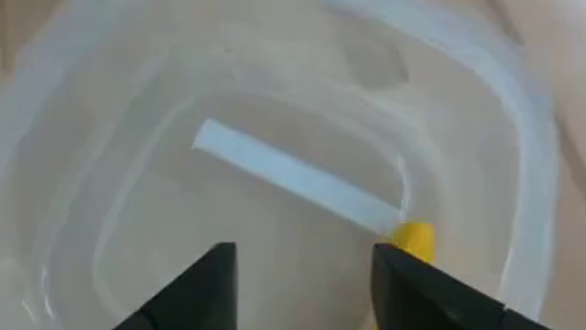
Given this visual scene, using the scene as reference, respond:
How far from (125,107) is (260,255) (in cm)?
8.1

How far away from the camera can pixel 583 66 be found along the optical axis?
21.7cm

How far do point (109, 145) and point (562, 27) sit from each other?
7.65 inches

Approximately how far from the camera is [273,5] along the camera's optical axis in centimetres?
22.2

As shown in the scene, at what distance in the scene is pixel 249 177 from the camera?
0.198m

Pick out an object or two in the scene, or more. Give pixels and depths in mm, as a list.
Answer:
- tupperware (238, 195): 196 mm

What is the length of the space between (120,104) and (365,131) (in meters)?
0.099

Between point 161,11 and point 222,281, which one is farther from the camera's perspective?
point 161,11

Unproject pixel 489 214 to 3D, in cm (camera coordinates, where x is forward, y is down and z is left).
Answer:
(19.6, 1.9, -7.3)

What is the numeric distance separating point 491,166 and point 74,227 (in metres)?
0.161

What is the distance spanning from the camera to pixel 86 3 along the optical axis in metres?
0.229

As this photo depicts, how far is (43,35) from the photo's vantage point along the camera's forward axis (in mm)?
223

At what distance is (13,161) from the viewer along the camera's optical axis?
20.3 cm

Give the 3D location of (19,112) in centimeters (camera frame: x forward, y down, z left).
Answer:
(21.1, -2.2, 11.4)

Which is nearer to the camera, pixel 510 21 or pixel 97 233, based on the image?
pixel 97 233

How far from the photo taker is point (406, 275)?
0.089 m

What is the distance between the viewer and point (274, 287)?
0.185 m

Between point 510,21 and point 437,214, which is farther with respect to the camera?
point 510,21
